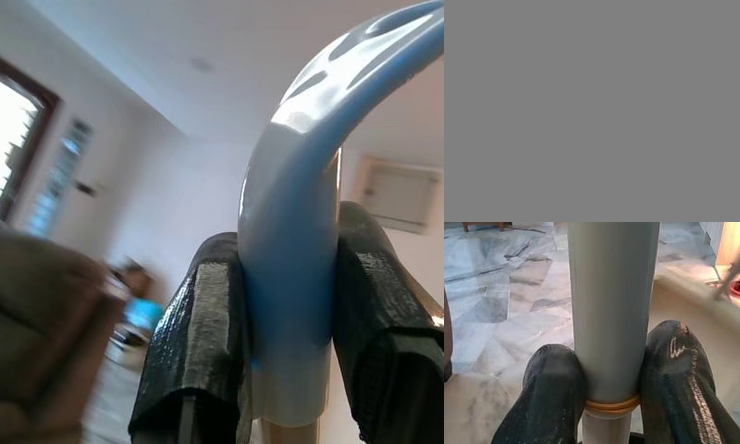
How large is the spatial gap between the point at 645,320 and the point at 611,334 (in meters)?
0.010

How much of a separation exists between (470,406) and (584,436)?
1092 mm

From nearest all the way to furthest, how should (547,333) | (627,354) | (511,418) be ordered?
1. (511,418)
2. (627,354)
3. (547,333)

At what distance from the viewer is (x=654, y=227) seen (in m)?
0.075

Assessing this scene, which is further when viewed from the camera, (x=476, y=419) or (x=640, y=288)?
(x=476, y=419)

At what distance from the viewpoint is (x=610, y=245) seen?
0.239 feet

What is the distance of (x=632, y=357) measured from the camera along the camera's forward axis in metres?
0.091

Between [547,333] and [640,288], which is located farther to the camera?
[547,333]

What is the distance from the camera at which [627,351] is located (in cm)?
8.9

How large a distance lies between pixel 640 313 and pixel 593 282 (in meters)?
0.015

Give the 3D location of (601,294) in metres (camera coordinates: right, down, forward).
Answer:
(0.002, -0.009, 0.079)

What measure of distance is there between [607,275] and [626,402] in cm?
4.2

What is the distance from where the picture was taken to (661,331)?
99 mm

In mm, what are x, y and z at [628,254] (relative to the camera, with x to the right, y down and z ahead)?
(8, -18, 74)

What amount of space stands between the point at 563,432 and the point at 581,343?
3.1cm

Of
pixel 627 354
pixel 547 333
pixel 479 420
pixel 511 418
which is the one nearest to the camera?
pixel 511 418

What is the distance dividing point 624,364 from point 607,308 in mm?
18

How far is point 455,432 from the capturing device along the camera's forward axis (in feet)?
3.353

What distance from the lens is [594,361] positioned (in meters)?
0.091

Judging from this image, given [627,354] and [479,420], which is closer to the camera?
[627,354]

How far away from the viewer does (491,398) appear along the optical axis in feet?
3.746

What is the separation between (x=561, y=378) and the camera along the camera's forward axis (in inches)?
3.18

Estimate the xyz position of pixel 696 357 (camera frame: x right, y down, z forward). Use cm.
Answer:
(2.7, 0.6, 8.5)
